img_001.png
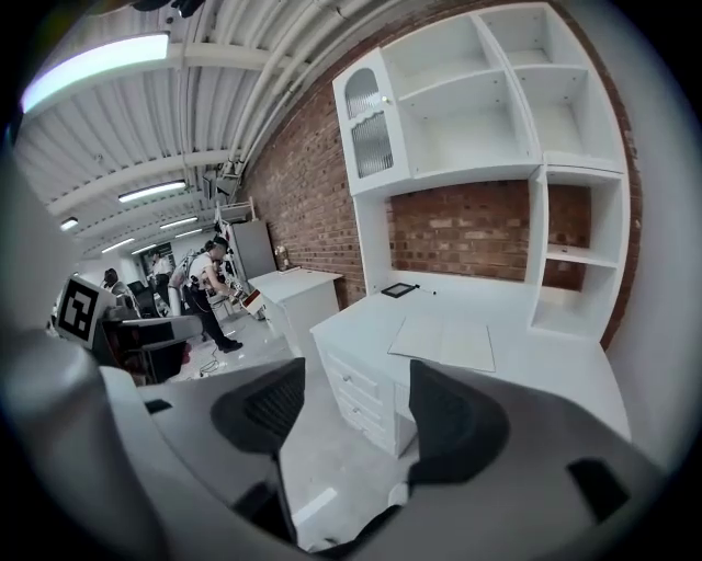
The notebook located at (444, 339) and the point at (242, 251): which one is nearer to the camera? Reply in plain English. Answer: The notebook located at (444, 339) is the nearer one.
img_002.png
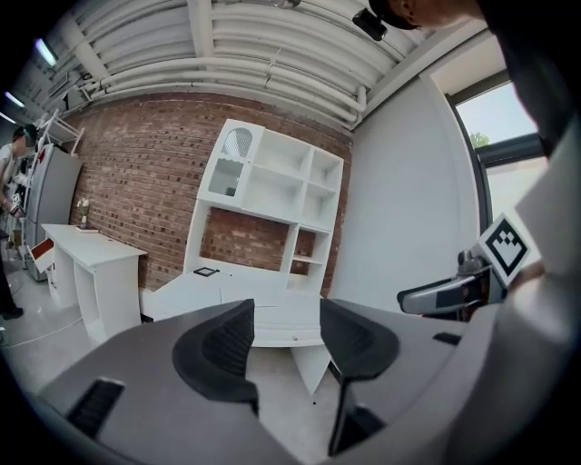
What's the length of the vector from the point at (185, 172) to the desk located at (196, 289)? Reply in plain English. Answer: ~104.6 cm
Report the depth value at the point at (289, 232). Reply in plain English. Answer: That's 115.9 cm.
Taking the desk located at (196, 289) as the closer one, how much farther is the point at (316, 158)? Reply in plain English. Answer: Around 48.1 cm, I think.
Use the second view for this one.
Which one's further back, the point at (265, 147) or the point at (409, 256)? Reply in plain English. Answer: The point at (265, 147), by depth.
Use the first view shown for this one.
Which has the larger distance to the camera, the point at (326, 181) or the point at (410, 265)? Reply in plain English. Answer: The point at (326, 181) is the more distant one.
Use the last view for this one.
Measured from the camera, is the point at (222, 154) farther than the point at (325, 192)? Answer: No.
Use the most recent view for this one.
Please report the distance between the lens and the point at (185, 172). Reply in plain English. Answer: I'd say 102.2 cm.
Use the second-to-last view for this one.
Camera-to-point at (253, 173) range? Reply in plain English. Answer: 234.9 cm, roughly.
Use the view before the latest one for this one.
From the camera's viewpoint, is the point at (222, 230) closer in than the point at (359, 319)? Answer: No.
